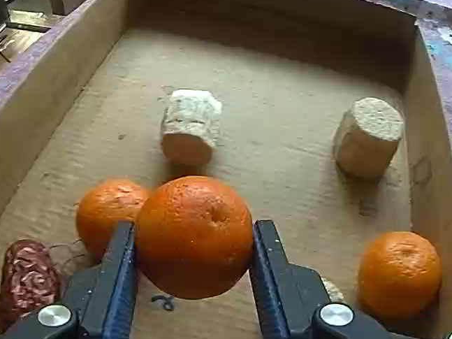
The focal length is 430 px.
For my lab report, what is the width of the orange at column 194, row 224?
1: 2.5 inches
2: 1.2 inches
2
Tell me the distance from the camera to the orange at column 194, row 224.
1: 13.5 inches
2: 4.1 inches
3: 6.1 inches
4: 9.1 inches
2
